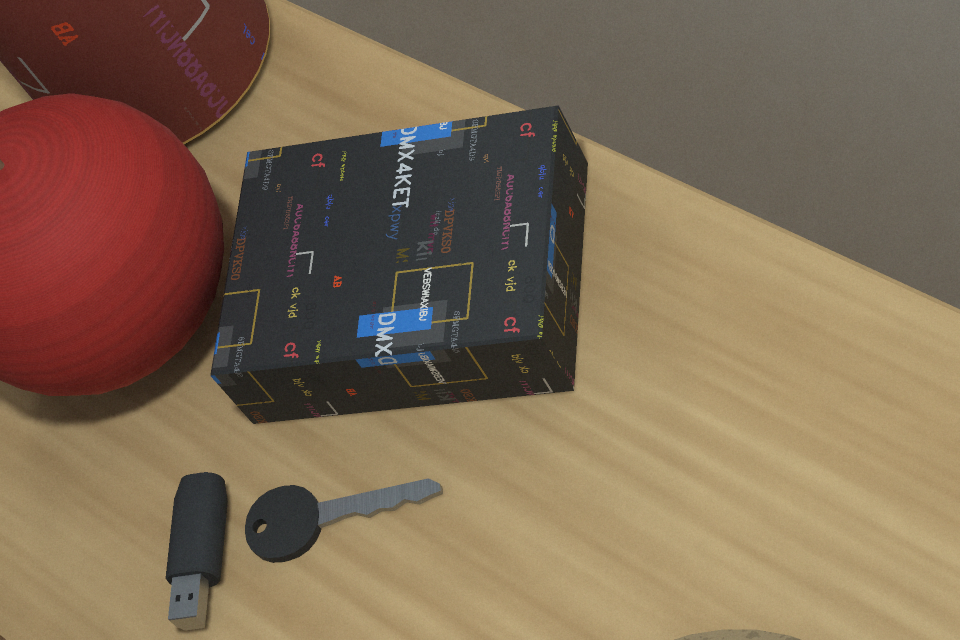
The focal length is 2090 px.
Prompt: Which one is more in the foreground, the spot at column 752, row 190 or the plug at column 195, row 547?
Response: the plug at column 195, row 547

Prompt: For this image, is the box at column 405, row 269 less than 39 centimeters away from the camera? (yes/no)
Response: no

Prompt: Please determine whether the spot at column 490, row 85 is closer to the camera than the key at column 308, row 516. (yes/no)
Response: no

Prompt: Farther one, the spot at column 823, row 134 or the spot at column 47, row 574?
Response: the spot at column 823, row 134

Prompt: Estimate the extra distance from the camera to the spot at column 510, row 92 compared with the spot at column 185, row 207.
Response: 48.5 centimeters

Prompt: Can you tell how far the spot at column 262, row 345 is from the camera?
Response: 53.6 centimeters

